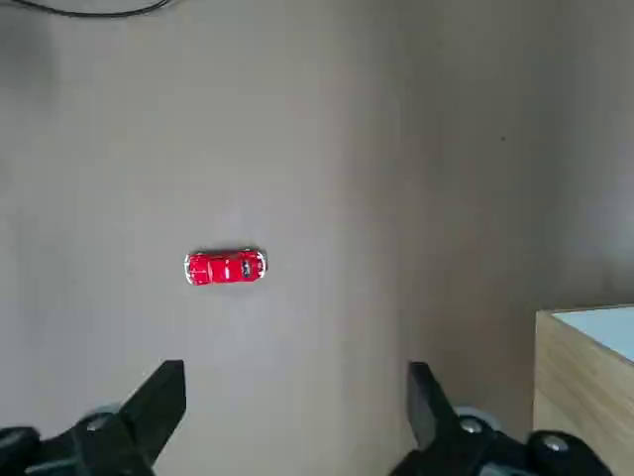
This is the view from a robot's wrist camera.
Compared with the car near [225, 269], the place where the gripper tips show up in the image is lower.
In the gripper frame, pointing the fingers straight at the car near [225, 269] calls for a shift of 130 millimetres left and 35 millimetres down.
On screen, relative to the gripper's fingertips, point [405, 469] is lower.
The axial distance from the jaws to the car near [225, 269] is 385 millimetres.
